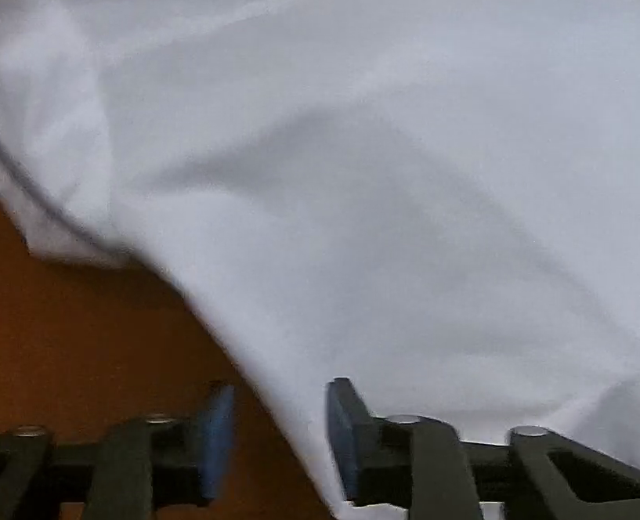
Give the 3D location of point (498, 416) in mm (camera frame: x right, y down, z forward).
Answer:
(57, 49, 176)

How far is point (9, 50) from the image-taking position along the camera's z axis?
19.5 centimetres

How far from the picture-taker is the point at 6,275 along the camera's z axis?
181mm

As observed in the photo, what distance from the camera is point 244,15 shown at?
0.713 ft

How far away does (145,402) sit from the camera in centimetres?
17.7

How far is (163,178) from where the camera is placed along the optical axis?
0.182 metres

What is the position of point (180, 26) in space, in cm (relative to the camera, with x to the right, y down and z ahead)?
(-5.4, -9.2, 21.3)

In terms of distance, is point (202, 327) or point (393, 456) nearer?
point (393, 456)

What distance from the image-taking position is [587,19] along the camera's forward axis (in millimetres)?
291

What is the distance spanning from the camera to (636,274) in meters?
0.233

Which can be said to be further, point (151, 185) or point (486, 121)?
point (486, 121)

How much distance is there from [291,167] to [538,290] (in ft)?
0.334

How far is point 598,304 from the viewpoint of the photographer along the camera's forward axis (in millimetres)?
216

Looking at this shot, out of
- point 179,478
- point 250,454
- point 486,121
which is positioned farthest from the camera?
point 486,121

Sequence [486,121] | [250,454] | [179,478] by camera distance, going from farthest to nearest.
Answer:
1. [486,121]
2. [250,454]
3. [179,478]

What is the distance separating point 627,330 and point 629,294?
18 mm

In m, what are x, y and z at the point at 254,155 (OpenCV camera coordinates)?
(-0.022, -0.035, 0.192)

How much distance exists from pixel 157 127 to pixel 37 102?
0.048 meters

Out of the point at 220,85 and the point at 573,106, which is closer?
the point at 220,85

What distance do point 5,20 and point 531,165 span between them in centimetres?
22.5

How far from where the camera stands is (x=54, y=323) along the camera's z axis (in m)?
0.179

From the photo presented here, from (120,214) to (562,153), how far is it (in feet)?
0.610

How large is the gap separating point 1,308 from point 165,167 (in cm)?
7.4
